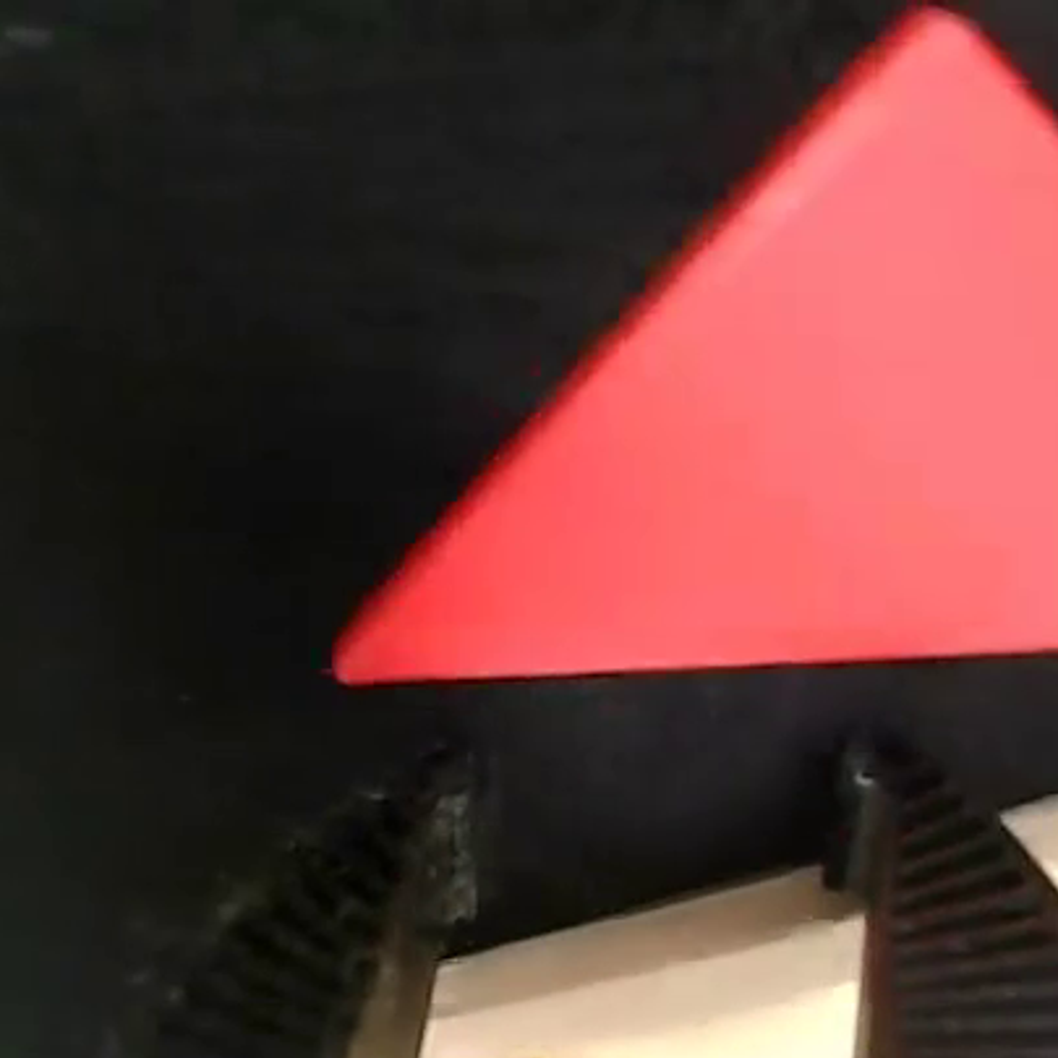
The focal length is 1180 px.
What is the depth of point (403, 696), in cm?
11.8
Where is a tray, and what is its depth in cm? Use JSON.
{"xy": [714, 980], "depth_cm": 12.8}
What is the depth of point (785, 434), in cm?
9.9
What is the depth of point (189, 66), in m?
0.09
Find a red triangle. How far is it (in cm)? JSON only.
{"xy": [923, 445], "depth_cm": 9.9}
